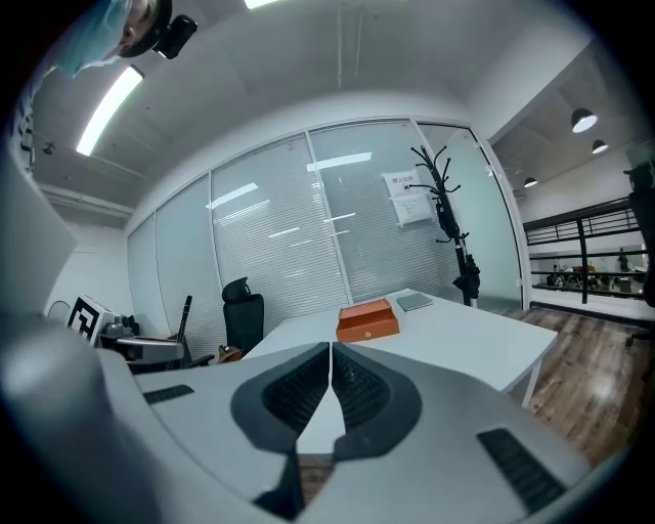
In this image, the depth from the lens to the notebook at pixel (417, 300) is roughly 75.8 cm.
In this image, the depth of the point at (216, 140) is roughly 130.5 cm.
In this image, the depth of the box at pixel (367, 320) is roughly 66.6 cm.
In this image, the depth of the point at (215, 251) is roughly 124.6 cm.
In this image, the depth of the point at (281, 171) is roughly 122.6 cm.
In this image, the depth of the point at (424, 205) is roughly 113.2 cm.
